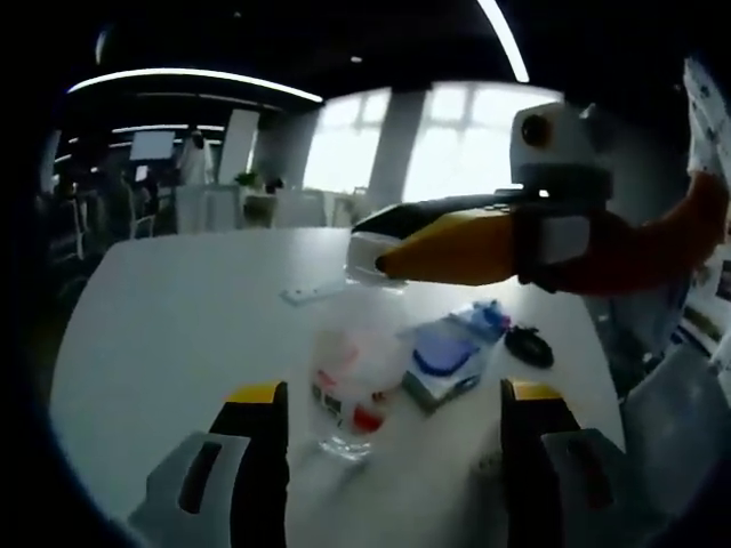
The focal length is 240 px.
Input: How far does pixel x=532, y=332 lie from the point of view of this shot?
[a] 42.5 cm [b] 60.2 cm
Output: a
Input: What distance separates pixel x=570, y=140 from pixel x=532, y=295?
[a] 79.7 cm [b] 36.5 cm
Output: a
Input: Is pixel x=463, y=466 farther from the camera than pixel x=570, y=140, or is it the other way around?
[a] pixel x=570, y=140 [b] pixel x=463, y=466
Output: b
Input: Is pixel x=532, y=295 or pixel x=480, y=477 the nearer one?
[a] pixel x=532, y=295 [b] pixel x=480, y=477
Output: b
